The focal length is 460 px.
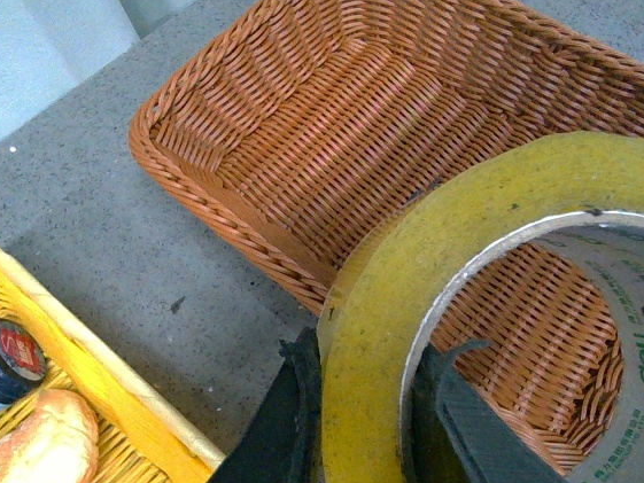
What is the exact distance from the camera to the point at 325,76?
1.179 feet

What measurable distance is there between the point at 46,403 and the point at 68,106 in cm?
24.6

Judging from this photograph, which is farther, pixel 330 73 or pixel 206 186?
pixel 330 73

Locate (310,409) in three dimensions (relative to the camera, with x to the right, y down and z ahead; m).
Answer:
(-0.002, 0.028, 0.074)

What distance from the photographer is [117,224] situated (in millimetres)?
323

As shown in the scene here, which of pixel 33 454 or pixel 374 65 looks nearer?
pixel 33 454

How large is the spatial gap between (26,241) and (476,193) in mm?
333

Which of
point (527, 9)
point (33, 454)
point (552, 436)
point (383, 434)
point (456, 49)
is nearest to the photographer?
point (383, 434)

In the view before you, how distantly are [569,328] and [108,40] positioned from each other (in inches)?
16.03

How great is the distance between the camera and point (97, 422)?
0.248 metres

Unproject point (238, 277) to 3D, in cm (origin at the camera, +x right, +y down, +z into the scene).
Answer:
(-5.6, 2.4, 30.2)

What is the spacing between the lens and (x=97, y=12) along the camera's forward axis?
362 mm

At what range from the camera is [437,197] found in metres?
0.088

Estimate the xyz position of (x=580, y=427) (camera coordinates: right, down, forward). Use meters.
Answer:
(0.141, 0.102, 0.247)

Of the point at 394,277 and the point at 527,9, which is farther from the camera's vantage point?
the point at 527,9

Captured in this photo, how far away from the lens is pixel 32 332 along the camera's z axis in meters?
0.267

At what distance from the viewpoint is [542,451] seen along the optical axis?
236 millimetres

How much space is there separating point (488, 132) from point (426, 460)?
294mm

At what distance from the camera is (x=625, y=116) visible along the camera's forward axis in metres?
0.297

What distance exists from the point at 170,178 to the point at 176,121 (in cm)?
5.3

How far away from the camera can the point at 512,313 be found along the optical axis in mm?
276

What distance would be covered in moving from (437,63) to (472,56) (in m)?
0.027

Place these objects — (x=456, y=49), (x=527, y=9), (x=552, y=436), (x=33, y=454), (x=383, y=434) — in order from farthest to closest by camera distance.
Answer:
(x=456, y=49) > (x=527, y=9) > (x=552, y=436) > (x=33, y=454) > (x=383, y=434)
